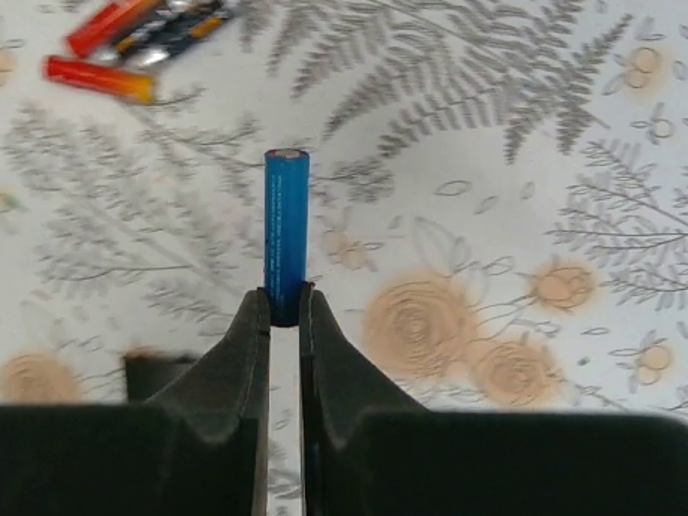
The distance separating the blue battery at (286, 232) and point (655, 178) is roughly 14.7 centimetres.
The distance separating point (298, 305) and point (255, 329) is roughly 2.9 centimetres.
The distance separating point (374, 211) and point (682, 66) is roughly 11.4 centimetres.
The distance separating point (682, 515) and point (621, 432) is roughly 0.5 centimetres.
